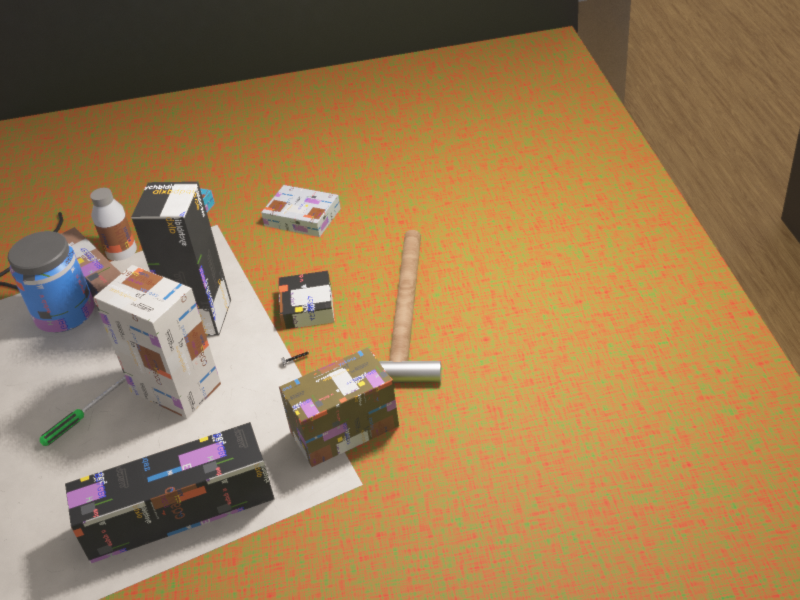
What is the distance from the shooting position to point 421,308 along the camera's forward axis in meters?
1.365

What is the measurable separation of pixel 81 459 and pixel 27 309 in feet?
1.060

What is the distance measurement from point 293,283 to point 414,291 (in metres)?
0.169

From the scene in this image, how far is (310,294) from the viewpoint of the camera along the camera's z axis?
136.4 cm

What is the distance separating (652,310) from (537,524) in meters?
0.375

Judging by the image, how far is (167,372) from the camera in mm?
1200

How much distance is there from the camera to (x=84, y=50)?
70.56 inches

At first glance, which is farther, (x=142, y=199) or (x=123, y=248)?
(x=123, y=248)

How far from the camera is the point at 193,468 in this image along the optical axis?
1.100 metres

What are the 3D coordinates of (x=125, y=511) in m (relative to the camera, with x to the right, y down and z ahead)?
(-0.296, 0.228, 1.072)

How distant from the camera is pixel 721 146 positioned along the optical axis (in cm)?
318.8

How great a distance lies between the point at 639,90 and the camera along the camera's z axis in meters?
3.481

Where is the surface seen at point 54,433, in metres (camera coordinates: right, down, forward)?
(-0.430, 0.166, 1.239)

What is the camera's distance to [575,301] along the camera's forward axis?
4.417 feet

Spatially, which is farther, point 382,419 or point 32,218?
point 32,218

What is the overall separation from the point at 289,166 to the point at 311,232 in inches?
7.79
